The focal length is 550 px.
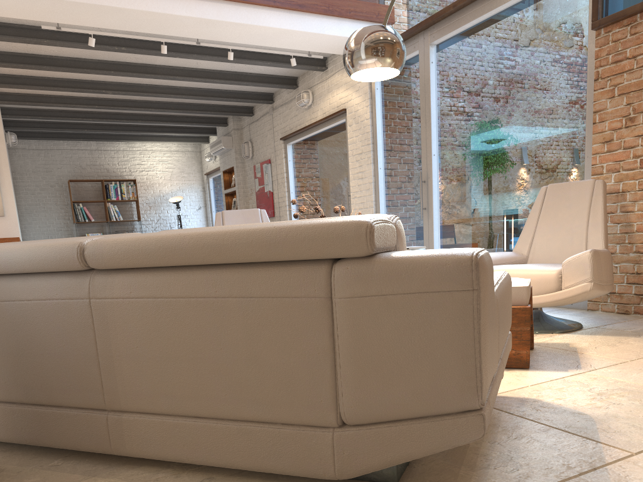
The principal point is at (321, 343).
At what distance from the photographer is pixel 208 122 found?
10190 mm

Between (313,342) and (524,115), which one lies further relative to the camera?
(524,115)

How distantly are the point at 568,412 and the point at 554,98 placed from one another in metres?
3.44

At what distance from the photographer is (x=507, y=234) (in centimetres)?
508

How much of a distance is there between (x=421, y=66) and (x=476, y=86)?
0.83m

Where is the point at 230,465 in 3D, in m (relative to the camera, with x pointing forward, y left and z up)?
(1.61, 0.27, -0.36)

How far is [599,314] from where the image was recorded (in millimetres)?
4138

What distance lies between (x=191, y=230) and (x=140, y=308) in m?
0.28

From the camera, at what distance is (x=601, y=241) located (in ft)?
12.2

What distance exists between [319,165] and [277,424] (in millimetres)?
7090

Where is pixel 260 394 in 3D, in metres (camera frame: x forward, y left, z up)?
(1.51, 0.17, -0.14)

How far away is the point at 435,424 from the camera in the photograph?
1.34 meters

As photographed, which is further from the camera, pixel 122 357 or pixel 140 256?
pixel 122 357

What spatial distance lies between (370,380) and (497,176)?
434cm

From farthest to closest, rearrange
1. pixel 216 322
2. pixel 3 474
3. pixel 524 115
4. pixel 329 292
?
pixel 524 115
pixel 3 474
pixel 216 322
pixel 329 292

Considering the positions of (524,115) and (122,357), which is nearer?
(122,357)

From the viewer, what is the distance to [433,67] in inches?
221

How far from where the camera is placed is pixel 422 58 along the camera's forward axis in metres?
5.67

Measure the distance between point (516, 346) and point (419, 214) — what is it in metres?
3.77

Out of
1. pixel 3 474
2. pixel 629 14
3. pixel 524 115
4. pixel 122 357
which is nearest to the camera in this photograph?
pixel 122 357

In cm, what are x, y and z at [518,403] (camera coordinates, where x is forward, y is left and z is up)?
(218, -79, -24)

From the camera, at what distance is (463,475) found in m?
1.57

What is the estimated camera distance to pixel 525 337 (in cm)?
266
